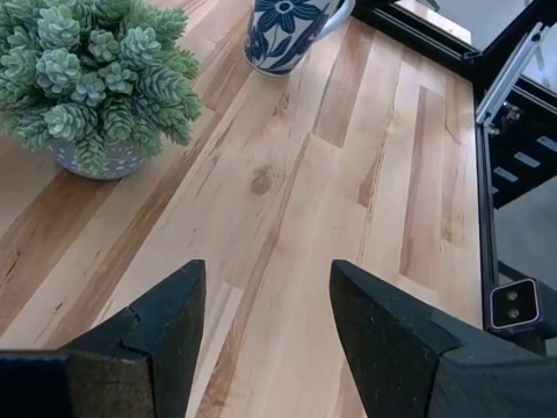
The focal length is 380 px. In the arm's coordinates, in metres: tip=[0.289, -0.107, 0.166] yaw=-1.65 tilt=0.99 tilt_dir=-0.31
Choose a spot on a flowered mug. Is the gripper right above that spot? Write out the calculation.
Flowered mug: pixel (289, 22)
Going straight down, the gripper lands at: (169, 383)
Error right in the image ≈ 0.075 m
Error up in the image ≈ 0.335 m
Image right, in the arm's axes = (cos(yaw), sin(yaw)) = (cos(-1.65), sin(-1.65)) = (-0.079, -0.997)
Image up, in the arm's axes = (-sin(yaw), cos(yaw)) = (0.997, -0.079)
Move = error right × image right + error up × image up = 0.075 × (-0.079, -0.997) + 0.335 × (0.997, -0.079) = (0.328, -0.101) m
New position = tip + move = (0.289, -0.107) + (0.328, -0.101) = (0.617, -0.208) m
Length of the move = √(0.328² + (-0.101)²) = 0.343 m
Lined up (within 0.02 m)? 0.343 ≥ 0.02, so no
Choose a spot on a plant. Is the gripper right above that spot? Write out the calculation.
Plant: pixel (36, 45)
Going straight down, the gripper lands at: (169, 383)
Error right in the image ≈ -0.114 m
Error up in the image ≈ 0.154 m
Image right, in the arm's axes = (cos(yaw), sin(yaw)) = (cos(-1.65), sin(-1.65)) = (-0.079, -0.997)
Image up, in the arm's axes = (-sin(yaw), cos(yaw)) = (0.997, -0.079)
Move = error right × image right + error up × image up = -0.114 × (-0.079, -0.997) + 0.154 × (0.997, -0.079) = (0.163, 0.101) m
New position = tip + move = (0.289, -0.107) + (0.163, 0.101) = (0.452, -0.006) m
Length of the move = √(0.163² + 0.101²) = 0.192 m
Lined up (within 0.02 m)? 0.192 ≥ 0.02, so no
